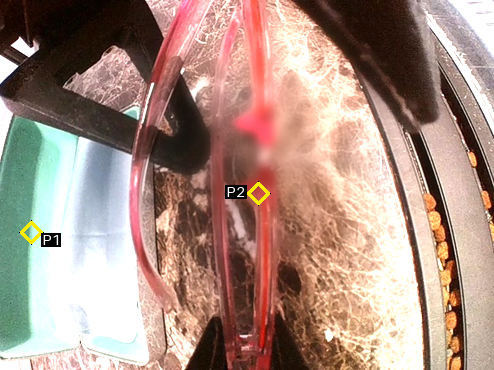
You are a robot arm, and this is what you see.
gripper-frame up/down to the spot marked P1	0.5 cm up
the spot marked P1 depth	13.4 cm
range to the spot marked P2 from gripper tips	6.2 cm
